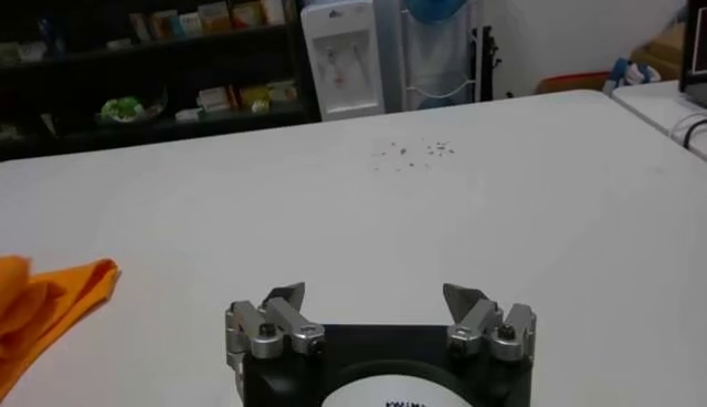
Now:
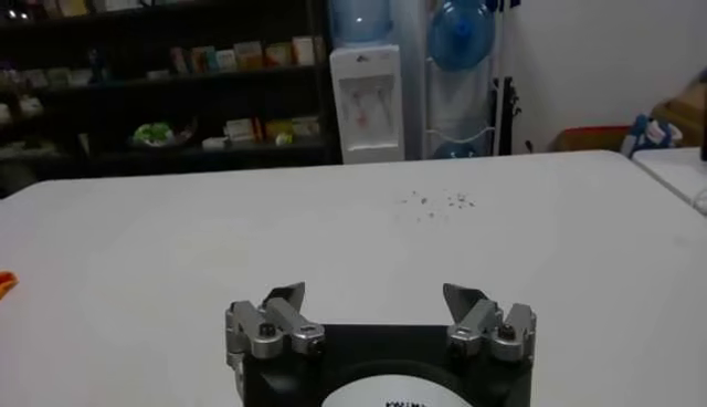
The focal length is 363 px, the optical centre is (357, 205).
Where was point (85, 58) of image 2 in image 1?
[35, 28]
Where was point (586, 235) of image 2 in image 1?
[567, 172]
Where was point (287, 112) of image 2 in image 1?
[261, 77]
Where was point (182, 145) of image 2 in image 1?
[155, 119]
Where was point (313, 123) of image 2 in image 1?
[289, 87]
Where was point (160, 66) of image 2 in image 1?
[121, 35]
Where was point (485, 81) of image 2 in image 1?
[463, 31]
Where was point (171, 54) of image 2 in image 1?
[131, 21]
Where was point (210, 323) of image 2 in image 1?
[192, 287]
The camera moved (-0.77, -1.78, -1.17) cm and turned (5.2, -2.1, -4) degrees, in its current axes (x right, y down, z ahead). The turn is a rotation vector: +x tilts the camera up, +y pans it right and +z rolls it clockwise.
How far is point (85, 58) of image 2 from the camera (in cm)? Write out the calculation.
In image 1: (35, 28)
Lens distortion: small
Without the rotation = (35, 28) rotated by (-5.2, 2.1, 4) degrees = (81, 52)
Disparity in y = 52 - 58 = -6 px, too small to triangulate
Estimated depth ≈ 203.3 cm
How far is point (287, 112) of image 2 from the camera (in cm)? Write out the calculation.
In image 1: (261, 77)
Lens distortion: small
Without the rotation = (261, 77) rotated by (-5.2, 2.1, 4) degrees = (285, 108)
Disparity in y = 108 - 112 = -4 px, too small to triangulate
Estimated depth ≈ 204.6 cm
